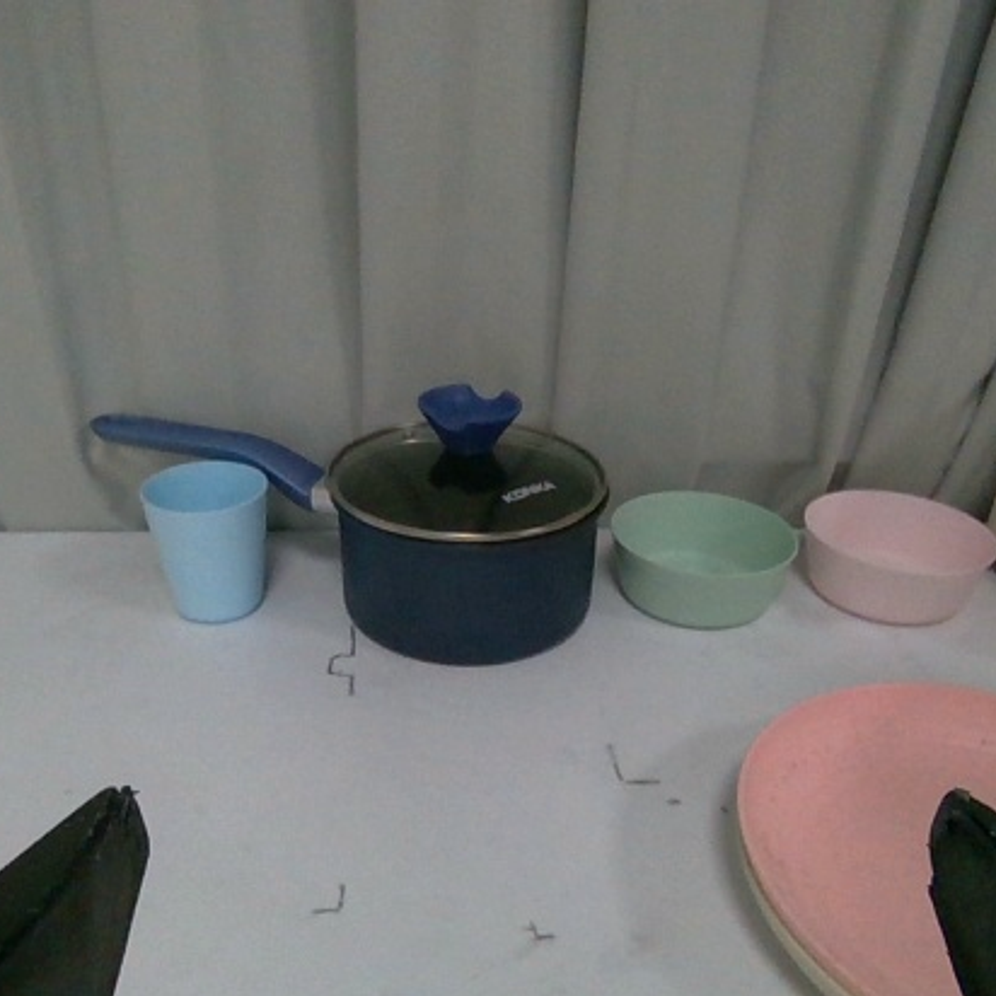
Is the pink plate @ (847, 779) located at the right of the gripper, in this picture? Return a boolean. True
How far does the hand have to reach forward to get level with the pink plate? 28.5 cm.
